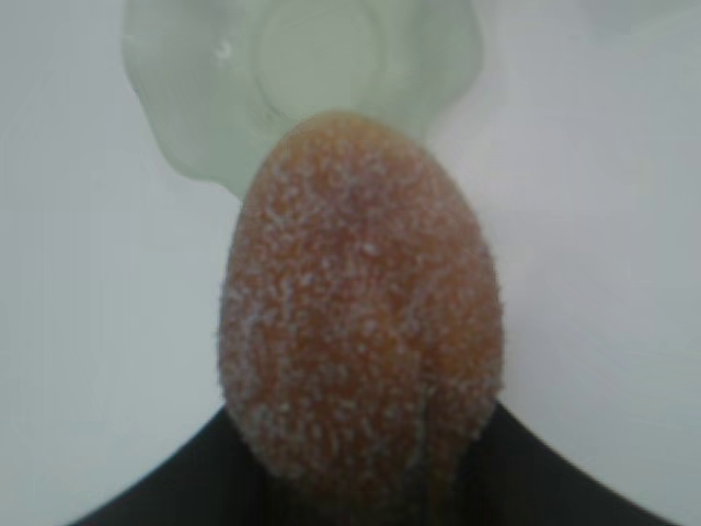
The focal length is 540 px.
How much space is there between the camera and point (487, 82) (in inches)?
13.43

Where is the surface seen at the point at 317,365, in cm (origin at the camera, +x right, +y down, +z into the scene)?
(-0.4, 1.5, 6.9)

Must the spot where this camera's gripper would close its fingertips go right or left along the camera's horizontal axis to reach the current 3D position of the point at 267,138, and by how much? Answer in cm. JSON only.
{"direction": "left", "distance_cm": 6.0}

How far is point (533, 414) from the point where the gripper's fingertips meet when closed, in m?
0.25

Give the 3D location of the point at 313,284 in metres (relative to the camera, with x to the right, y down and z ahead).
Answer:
(-0.005, 0.005, 0.069)

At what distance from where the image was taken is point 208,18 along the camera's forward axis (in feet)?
1.19

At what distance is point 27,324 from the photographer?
0.42m

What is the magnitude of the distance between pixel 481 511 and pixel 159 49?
34.8 cm

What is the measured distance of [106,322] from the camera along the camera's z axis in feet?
1.33

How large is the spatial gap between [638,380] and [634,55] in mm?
192

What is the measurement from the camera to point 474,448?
3.11 inches

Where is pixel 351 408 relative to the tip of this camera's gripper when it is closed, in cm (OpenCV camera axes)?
(-0.2, -1.1, -5.1)

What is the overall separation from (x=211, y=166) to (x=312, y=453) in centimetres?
28.8

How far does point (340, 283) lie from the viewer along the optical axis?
6.9 cm

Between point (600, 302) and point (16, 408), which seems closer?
point (600, 302)

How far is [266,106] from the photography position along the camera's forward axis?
374 mm

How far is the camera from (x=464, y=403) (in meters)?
0.07

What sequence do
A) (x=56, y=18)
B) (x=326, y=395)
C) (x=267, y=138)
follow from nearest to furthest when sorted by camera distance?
1. (x=326, y=395)
2. (x=267, y=138)
3. (x=56, y=18)

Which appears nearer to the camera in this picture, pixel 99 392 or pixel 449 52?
pixel 449 52

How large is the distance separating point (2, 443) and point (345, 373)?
0.47 meters

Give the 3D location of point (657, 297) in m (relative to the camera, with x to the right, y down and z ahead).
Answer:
(0.179, 0.030, 0.318)

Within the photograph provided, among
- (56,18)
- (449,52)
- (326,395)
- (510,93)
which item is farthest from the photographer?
(56,18)

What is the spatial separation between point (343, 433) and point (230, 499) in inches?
0.62

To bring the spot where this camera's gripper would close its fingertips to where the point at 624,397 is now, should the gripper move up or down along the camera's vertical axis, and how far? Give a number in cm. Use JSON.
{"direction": "down", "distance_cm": 5.8}

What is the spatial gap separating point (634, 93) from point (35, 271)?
436 millimetres

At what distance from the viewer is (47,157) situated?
0.42 m

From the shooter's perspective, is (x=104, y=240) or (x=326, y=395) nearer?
(x=326, y=395)
